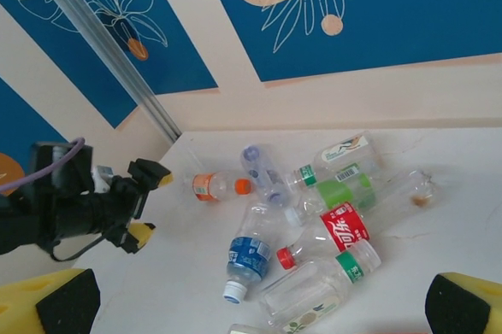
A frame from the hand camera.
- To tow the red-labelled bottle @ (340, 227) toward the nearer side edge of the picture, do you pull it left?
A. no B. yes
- A
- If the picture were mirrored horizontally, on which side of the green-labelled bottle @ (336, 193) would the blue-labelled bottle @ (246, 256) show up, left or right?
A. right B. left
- A
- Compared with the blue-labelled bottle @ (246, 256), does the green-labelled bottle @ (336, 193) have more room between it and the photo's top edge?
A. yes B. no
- B
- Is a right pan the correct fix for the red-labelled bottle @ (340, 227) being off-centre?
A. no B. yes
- B
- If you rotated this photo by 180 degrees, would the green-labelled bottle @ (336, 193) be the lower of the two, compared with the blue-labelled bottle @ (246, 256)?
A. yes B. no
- A
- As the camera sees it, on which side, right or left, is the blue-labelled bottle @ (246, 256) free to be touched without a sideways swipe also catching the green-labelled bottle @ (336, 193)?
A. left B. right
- A
